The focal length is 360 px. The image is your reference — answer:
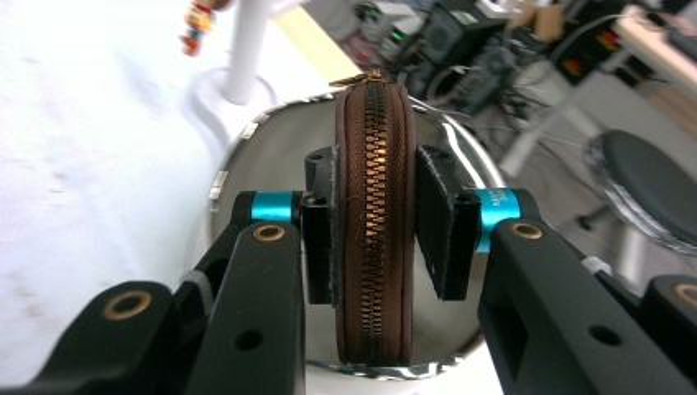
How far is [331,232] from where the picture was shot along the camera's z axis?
0.087 m

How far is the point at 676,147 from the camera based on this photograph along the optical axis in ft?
5.098

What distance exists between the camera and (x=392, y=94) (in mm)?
106

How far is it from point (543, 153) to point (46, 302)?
6.251 ft

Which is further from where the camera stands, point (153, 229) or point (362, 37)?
point (362, 37)

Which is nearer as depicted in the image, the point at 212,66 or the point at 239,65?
the point at 239,65

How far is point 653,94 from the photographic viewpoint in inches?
59.74

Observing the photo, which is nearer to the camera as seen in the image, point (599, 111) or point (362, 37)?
point (599, 111)

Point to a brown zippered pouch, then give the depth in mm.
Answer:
(373, 223), 100 mm

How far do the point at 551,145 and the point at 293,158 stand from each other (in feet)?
6.372

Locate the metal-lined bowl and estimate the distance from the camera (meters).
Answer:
(247, 148), 0.154 meters

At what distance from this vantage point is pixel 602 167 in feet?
2.449

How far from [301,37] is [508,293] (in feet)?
1.134

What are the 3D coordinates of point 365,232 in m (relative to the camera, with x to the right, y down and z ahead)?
(0.005, 0.010, 0.100)

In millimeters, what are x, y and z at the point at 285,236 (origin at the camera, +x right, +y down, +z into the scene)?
(-13, 8, 74)

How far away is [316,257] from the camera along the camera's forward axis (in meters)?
0.089

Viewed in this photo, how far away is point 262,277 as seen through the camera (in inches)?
2.44

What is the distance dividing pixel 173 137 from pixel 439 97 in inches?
58.79

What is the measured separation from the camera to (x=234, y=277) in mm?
62
